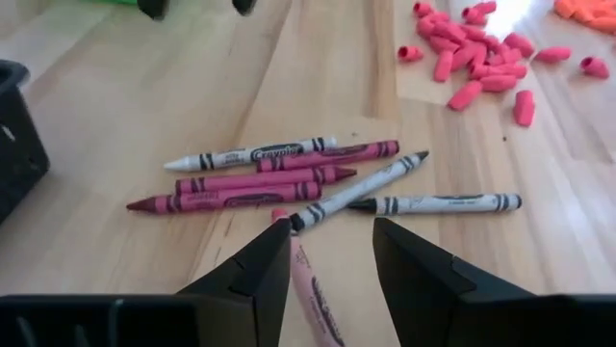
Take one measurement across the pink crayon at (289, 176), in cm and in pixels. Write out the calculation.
Physical size: about 9.1 cm
Endpoints: (175, 185), (356, 172)
Size in the image = sqrt((356 - 175)^2 + (185 - 172)^2) = 181 px
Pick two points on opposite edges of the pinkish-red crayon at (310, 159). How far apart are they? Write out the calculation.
Physical size: about 8.1 cm
Endpoints: (257, 167), (398, 147)
Size in the image = sqrt((398 - 257)^2 + (167 - 147)^2) = 142 px
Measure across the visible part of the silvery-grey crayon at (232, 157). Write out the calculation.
Physical size: about 9.2 cm
Endpoints: (164, 167), (336, 143)
Size in the image = sqrt((336 - 164)^2 + (167 - 143)^2) = 174 px
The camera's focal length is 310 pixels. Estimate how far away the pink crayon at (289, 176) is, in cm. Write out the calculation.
Distance = focal length * physical size / size in the image = 310 * 9.1 / 181 = 15.6 cm
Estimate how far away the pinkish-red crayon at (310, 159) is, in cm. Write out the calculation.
Distance = focal length * physical size / size in the image = 310 * 8.1 / 142 = 17.7 cm
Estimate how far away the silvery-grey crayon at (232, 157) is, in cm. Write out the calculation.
Distance = focal length * physical size / size in the image = 310 * 9.2 / 174 = 16.4 cm
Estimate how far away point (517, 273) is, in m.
0.145
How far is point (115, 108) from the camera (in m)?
0.186
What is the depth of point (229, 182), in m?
0.153
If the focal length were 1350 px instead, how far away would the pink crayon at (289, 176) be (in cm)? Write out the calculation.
Distance = focal length * physical size / size in the image = 1350 * 9.1 / 181 = 67.9 cm
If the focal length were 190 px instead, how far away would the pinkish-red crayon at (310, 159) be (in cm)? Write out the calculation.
Distance = focal length * physical size / size in the image = 190 * 8.1 / 142 = 10.8 cm
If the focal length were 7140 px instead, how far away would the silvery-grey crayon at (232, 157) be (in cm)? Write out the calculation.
Distance = focal length * physical size / size in the image = 7140 * 9.2 / 174 = 377.5 cm
